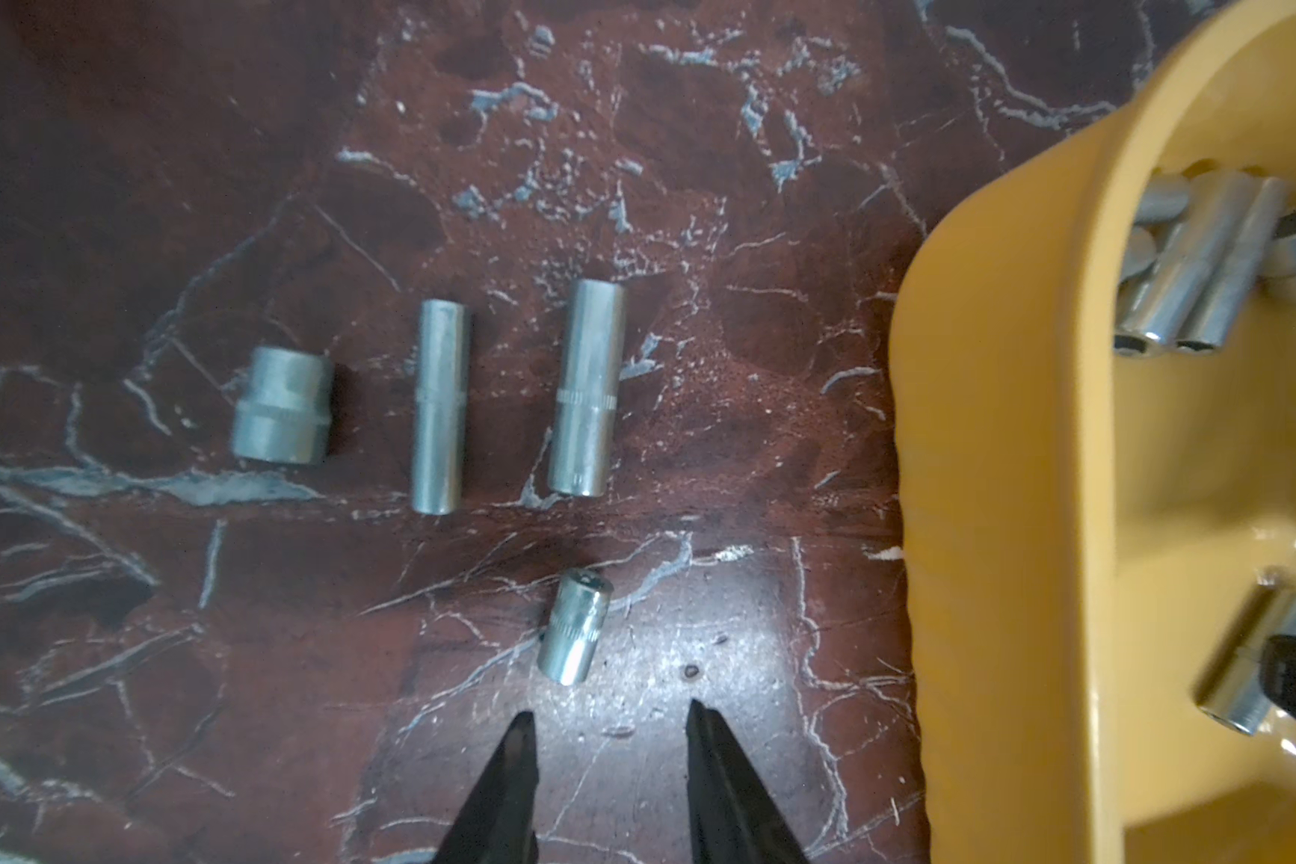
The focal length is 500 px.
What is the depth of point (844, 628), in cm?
15.0
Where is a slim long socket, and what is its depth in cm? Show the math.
Pixel: (445, 328)
Opposite edges: (435, 514), (445, 301)
Size in pixels = √((445 - 435)² + (514 - 301)²) = 213 px
Physical size ≈ 4.7 cm
Distance = focal length × physical size / size in pixels = 500 × 4.7 / 213 = 11.0 cm
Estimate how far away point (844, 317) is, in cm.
14.0
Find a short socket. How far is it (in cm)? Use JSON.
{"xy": [285, 418], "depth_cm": 10.8}
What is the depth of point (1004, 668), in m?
0.106
